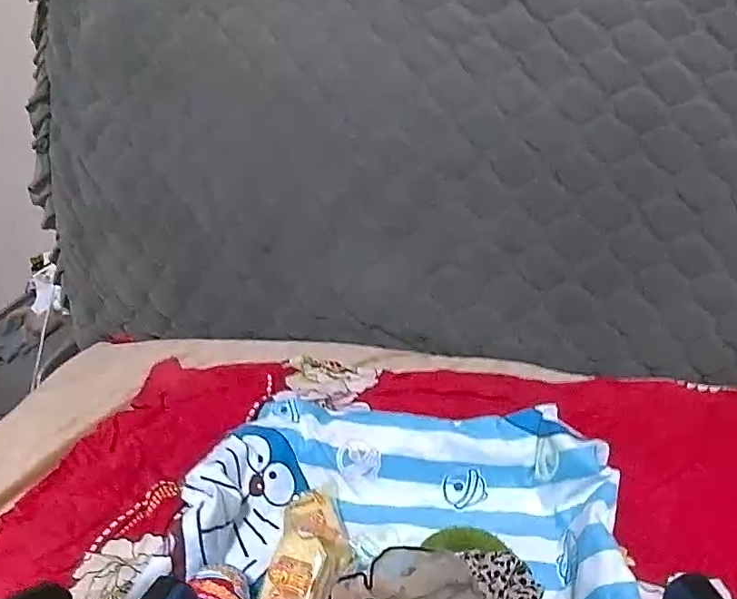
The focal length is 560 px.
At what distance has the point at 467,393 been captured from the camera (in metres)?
0.54

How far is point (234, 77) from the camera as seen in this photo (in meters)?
0.65

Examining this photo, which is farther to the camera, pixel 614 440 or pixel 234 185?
pixel 234 185

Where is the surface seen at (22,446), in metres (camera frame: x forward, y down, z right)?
(0.543, 0.145, -0.409)

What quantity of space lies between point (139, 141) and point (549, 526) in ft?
2.25

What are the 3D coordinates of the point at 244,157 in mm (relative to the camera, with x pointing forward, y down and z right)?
(672, -181, -155)

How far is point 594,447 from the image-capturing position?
1.152 ft

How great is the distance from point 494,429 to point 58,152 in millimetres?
768

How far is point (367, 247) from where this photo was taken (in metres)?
0.66

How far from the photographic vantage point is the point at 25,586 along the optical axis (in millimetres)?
354

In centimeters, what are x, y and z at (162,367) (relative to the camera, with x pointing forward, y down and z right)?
(65.4, 7.4, -25.6)

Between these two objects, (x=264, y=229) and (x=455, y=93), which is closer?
(x=455, y=93)

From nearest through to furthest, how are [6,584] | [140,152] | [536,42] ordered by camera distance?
[6,584] < [536,42] < [140,152]

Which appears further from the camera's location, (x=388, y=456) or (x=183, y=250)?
(x=183, y=250)

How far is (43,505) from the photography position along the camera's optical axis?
0.45 metres

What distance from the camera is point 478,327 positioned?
63.8 cm

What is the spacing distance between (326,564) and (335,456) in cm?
12.0

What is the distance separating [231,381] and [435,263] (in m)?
0.26

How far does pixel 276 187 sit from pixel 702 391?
0.53m

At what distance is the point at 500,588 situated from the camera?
0.29 meters

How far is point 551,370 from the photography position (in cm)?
61.4

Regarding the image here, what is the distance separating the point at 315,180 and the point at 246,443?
0.33 m

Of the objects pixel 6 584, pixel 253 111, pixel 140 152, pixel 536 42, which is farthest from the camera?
pixel 140 152
